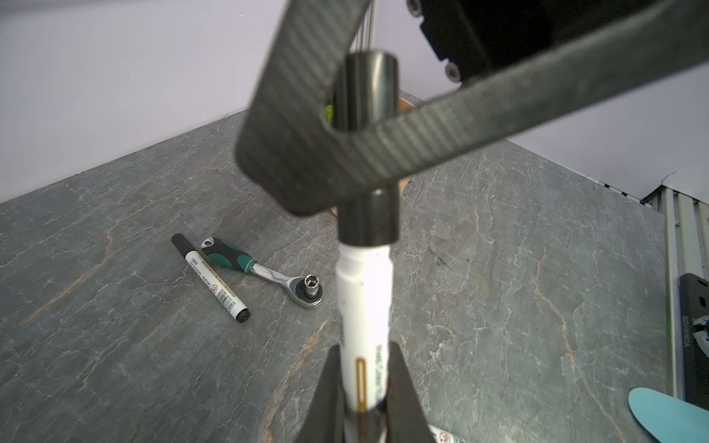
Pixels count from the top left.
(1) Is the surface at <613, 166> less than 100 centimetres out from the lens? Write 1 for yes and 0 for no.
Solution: 1
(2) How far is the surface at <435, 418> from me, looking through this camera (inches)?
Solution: 9 inches.
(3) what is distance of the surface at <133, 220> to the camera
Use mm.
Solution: 319 millimetres.
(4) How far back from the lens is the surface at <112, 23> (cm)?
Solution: 33 centimetres.
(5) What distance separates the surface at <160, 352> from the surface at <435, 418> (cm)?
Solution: 26 centimetres.
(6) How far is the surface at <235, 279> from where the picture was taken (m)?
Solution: 0.28 metres.
